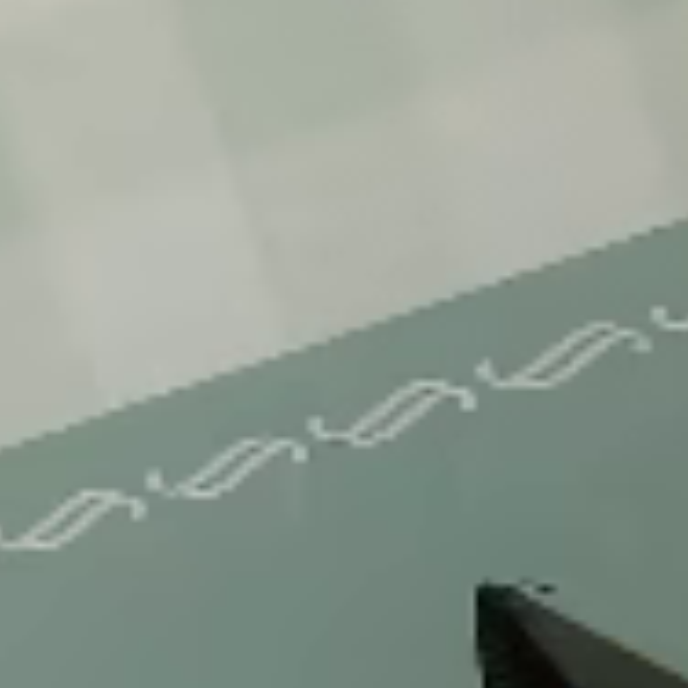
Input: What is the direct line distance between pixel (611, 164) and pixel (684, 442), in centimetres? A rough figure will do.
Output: 6
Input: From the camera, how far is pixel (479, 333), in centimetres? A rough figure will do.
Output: 34
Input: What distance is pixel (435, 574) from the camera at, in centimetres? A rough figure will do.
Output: 35
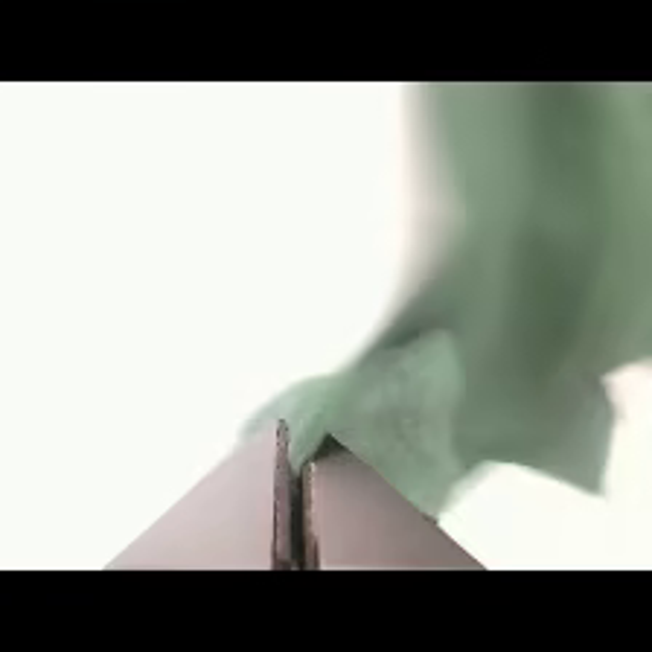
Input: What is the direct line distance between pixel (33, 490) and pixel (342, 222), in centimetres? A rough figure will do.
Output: 21
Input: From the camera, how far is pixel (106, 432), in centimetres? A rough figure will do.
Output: 35
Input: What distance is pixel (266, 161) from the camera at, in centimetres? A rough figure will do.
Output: 32
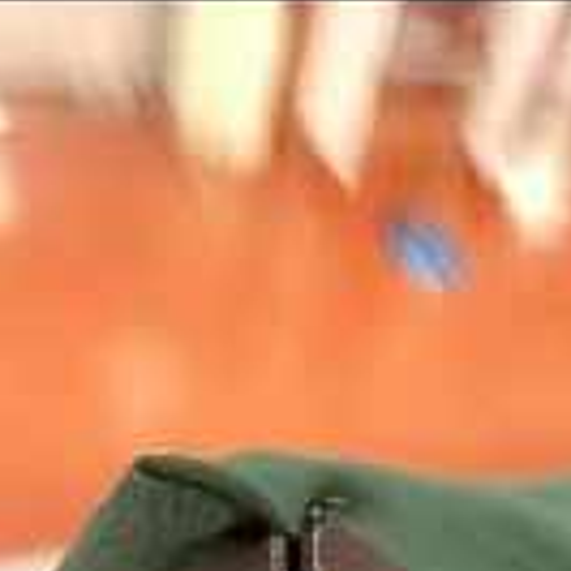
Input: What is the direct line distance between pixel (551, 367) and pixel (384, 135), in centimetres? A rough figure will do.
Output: 92
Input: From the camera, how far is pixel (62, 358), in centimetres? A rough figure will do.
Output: 179
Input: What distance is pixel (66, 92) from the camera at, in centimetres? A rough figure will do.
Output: 255
